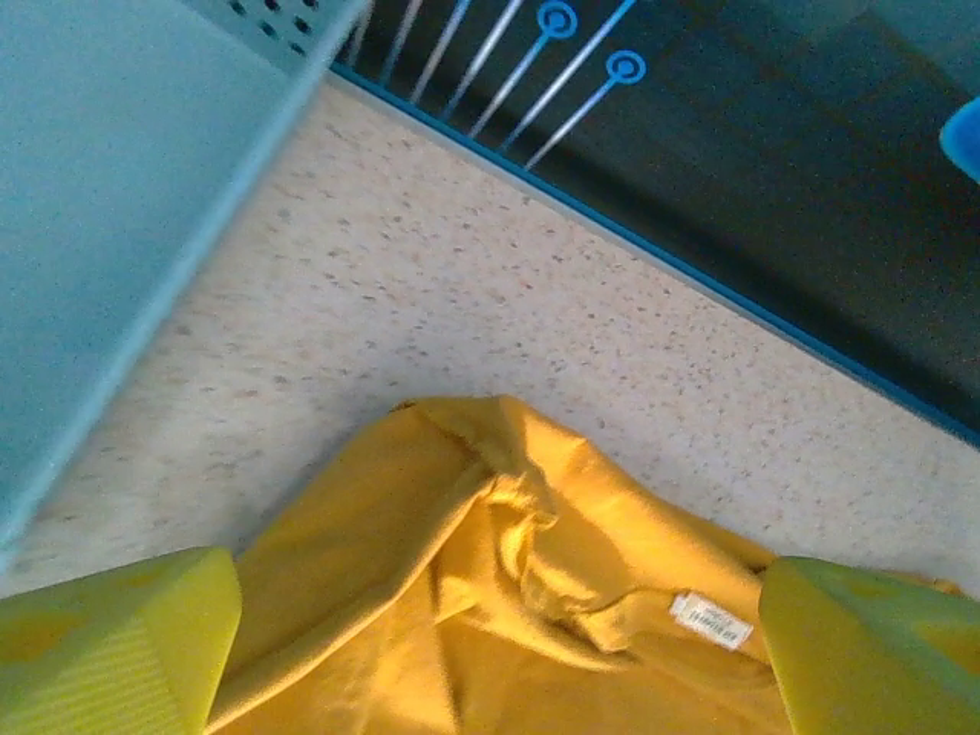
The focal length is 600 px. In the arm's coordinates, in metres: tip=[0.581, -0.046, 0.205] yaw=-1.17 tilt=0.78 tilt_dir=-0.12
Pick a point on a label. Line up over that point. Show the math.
Label: at (712, 617)
Going straight down, the gripper lands at: (314, 518)
Gap right in the image ≈ 0.207 m
Gap up in the image ≈ -0.055 m
Image right, in the arm's axes = (cos(yaw), sin(yaw)) = (cos(-1.17), sin(-1.17)) = (0.390, -0.921)
Image up, in the arm's axes = (-sin(yaw), cos(yaw)) = (0.921, 0.390)
Move = gap right × image right + gap up × image up = 0.207 × (0.390, -0.921) + (-0.055) × (0.921, 0.390) = (0.030, -0.212) m
Target = tip + move = (0.581, -0.046) + (0.030, -0.212) = (0.611, -0.258) m
Distance to move = √(0.030² + (-0.212)²) = 0.214 m
Lined up before the move (within 0.02 m)? 0.214 ≥ 0.02, so no
